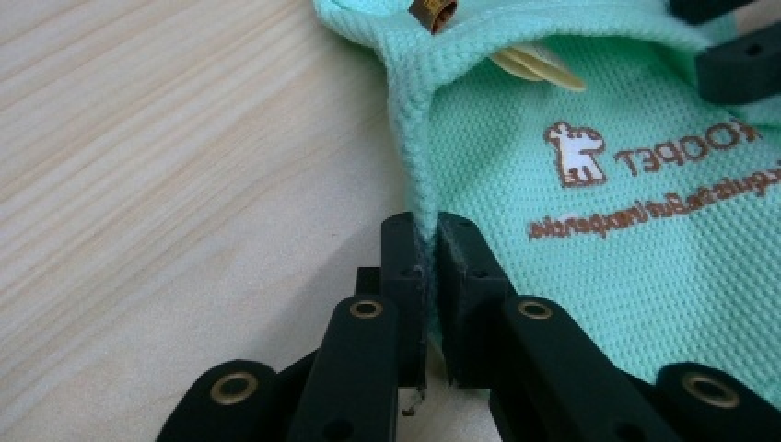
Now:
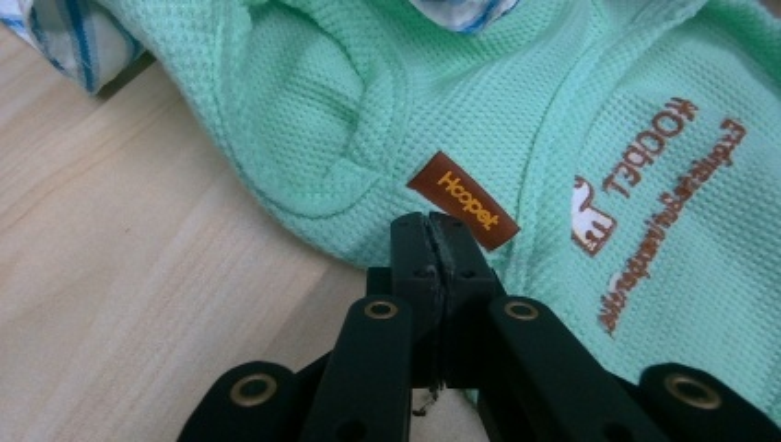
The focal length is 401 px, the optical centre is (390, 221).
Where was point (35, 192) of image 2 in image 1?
[255, 187]
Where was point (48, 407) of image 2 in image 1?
hidden
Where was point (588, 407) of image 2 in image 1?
on the gripper
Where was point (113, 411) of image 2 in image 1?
hidden
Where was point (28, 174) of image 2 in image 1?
[250, 170]
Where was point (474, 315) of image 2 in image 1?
on the gripper
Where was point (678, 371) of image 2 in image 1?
on the gripper
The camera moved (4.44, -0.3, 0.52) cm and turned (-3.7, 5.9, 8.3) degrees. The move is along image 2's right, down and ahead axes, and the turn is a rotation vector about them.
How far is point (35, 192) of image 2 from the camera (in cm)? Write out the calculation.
Same point in image 1: (255, 187)
Lens distortion: small
Without the rotation = (255, 187) rotated by (3.7, -5.9, -8.3) degrees = (201, 183)
Shift in x = 201 − 35 = 166 px
Pixels from centre = 201 − 390 = -189 px
Depth = (focal length × move right − pixels from centre × move ahead) ÷ shift = (401 × 4.44 − (-189) × 0.52) ÷ 166 = (1780.44 − (-98.28)) ÷ 166 = 1878.72 ÷ 166 = 11.3 cm
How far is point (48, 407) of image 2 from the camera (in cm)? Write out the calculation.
Same point in image 1: hidden, so can't triangulate
Estimated depth ≈ 9.6 cm
